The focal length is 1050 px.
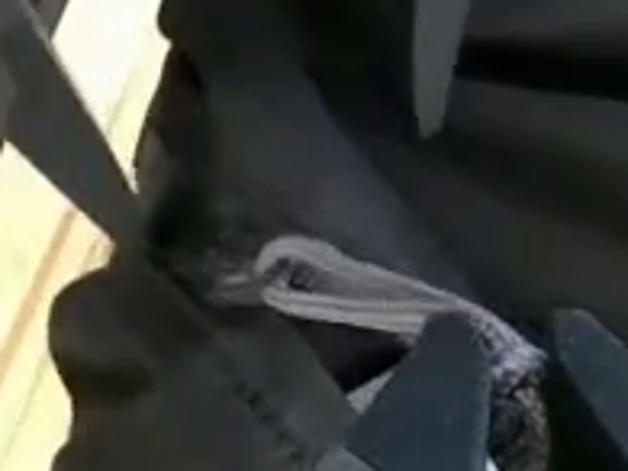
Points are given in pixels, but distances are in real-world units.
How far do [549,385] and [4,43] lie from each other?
86 millimetres

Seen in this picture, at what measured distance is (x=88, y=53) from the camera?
11.24 inches

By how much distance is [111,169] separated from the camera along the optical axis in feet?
0.525

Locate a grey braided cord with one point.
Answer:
[359, 291]

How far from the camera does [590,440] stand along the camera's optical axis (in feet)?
0.251

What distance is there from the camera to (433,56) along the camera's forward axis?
170 millimetres

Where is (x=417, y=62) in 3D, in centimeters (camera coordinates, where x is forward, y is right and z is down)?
(17.1, 1.7, -2.9)

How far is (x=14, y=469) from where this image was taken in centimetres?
24.8

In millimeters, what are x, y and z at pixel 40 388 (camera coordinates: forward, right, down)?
(254, -63, 35)

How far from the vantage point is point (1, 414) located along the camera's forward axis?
0.253 metres

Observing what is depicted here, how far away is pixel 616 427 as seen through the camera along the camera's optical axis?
0.249 feet

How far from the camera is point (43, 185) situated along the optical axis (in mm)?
272
